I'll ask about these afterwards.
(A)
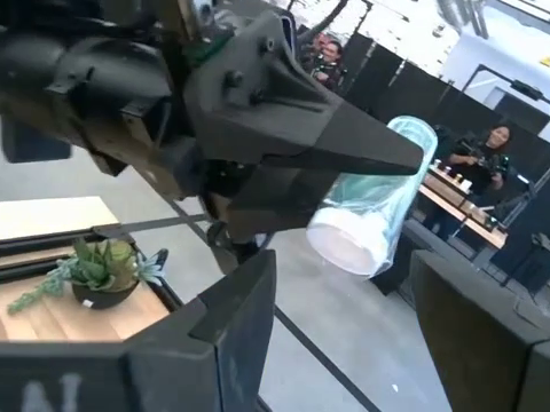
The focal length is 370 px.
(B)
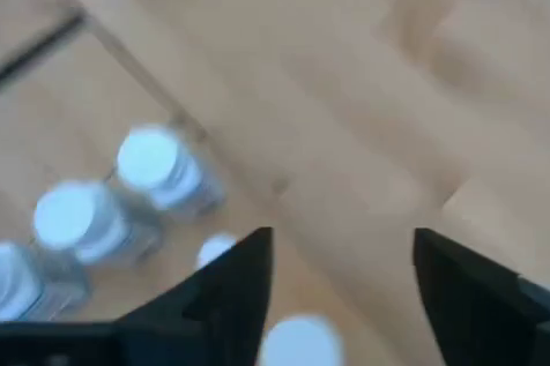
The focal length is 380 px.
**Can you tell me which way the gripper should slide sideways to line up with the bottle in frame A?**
right

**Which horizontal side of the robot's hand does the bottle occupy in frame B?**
left

